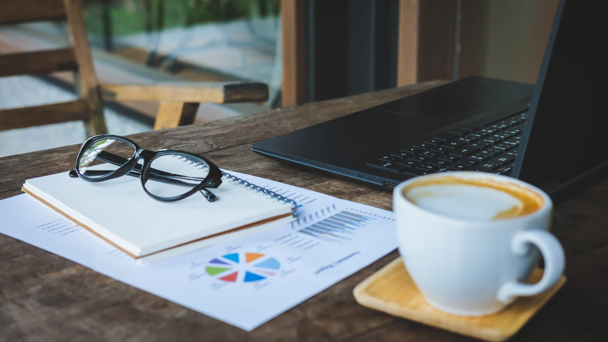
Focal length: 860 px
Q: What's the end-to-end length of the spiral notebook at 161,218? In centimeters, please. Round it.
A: 23 centimeters
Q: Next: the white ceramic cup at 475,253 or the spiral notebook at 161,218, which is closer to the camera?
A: The white ceramic cup
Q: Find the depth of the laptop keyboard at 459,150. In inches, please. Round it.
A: 33 inches
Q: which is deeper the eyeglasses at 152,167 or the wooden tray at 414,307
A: The eyeglasses
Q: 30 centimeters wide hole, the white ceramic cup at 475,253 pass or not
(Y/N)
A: Y
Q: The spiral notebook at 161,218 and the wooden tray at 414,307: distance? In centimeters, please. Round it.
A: 23 centimeters
